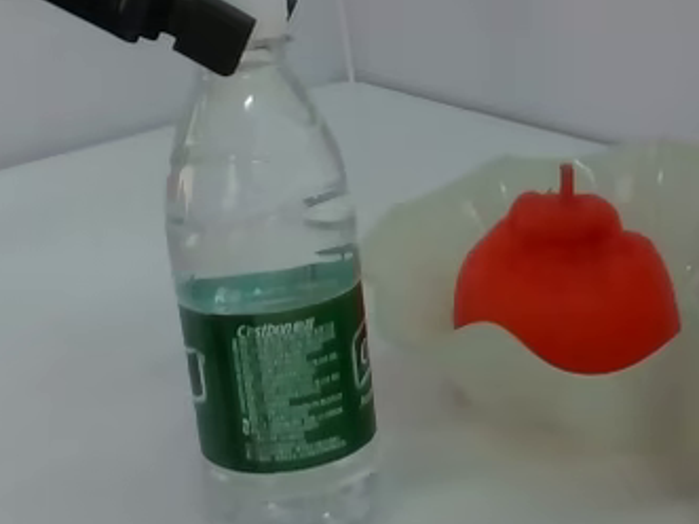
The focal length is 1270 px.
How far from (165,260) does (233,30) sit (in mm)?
338

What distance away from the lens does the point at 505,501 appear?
16.97 inches

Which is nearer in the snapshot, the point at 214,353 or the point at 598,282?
the point at 214,353

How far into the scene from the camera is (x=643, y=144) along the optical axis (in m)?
0.59

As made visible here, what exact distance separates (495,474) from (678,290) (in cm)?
14.7

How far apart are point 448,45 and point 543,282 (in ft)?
1.51

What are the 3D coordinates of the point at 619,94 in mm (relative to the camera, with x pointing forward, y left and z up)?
(760, -160, 100)

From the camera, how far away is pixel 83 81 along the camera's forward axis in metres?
0.94

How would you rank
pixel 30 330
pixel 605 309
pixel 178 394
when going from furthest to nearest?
pixel 30 330, pixel 178 394, pixel 605 309

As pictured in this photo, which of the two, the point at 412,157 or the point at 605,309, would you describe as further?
the point at 412,157

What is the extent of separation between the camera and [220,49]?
14.67 inches

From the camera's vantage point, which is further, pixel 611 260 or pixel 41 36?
pixel 41 36

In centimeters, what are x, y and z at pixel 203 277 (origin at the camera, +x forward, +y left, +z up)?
(39.2, 4.5, -0.5)

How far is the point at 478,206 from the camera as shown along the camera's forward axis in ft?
1.85

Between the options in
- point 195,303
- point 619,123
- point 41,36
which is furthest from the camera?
point 41,36

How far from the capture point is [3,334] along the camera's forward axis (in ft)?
2.05

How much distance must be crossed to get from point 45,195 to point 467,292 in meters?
0.42

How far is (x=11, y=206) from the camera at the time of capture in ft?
2.71

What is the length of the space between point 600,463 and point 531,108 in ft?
1.42

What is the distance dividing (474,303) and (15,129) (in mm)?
538

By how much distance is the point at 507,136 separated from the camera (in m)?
0.83

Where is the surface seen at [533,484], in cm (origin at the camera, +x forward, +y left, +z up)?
(43.9, -6.3, -7.7)

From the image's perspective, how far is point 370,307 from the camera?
498 mm
